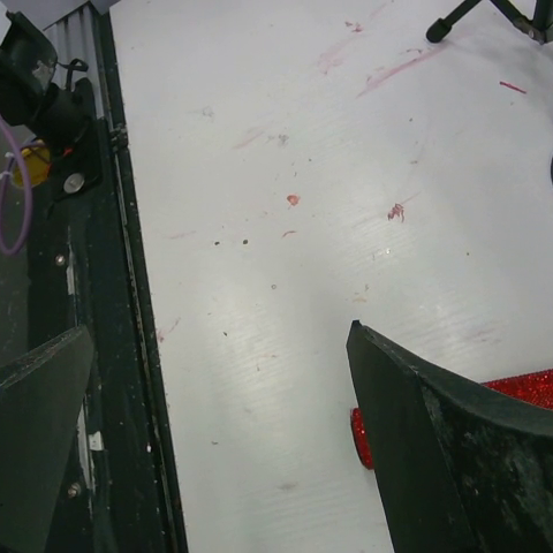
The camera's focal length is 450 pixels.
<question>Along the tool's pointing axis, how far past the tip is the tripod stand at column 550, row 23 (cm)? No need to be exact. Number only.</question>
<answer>30</answer>
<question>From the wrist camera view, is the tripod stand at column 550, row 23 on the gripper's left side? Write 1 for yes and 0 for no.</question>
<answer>0</answer>
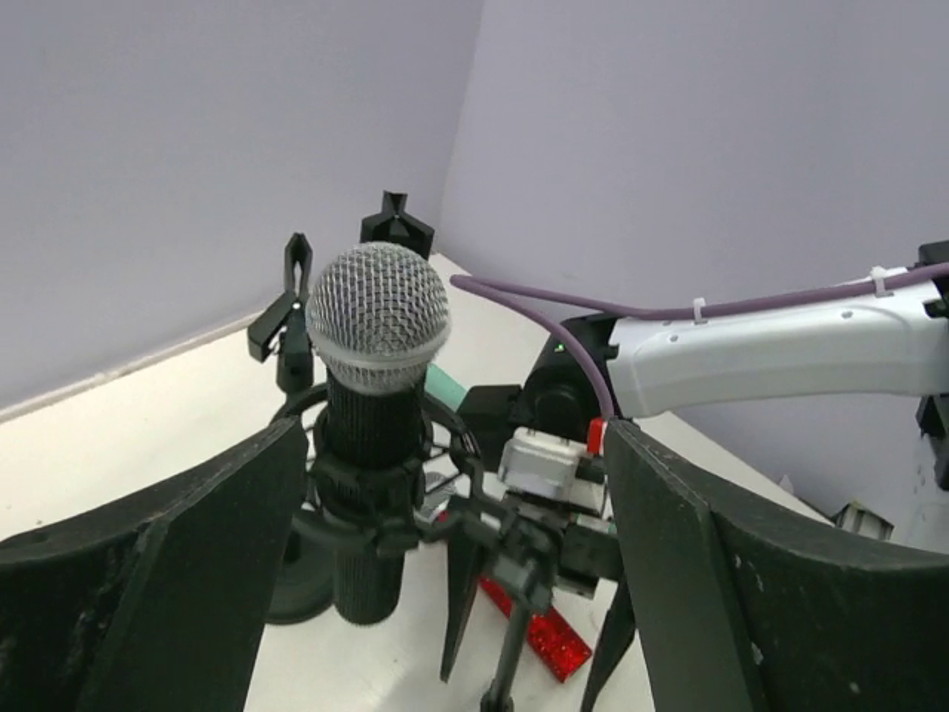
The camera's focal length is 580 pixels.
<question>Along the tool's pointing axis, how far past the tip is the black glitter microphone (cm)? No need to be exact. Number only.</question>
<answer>8</answer>
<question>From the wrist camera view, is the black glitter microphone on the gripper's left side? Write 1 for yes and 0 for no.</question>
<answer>1</answer>
